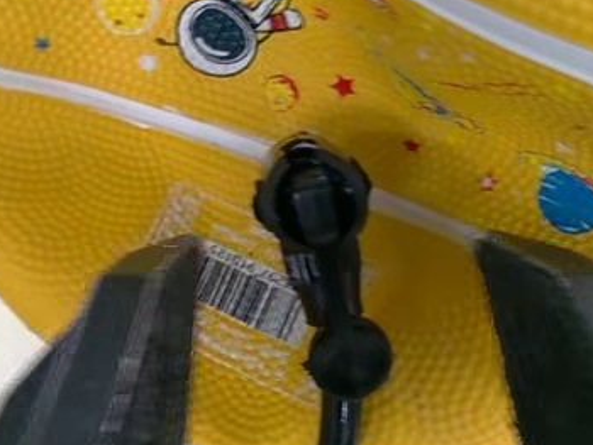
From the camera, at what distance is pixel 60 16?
0.427 feet

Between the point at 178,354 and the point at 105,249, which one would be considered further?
the point at 105,249

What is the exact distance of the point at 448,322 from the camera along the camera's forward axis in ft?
0.408

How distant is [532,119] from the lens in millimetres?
108

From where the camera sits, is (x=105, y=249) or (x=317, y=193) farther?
(x=105, y=249)

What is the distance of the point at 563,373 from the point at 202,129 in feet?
0.304

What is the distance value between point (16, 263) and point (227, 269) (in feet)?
0.149

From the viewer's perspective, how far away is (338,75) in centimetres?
13.4

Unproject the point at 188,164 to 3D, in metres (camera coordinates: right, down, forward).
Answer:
(-0.024, -0.013, 0.146)

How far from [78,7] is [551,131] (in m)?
0.092

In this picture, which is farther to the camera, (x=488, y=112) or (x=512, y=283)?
(x=488, y=112)

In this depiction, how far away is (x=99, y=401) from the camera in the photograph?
0.209 ft

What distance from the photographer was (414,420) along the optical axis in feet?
0.408

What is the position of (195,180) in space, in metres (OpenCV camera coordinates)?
(-0.022, -0.009, 0.146)

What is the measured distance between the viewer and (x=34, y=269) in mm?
141

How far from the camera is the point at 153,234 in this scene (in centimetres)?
14.4
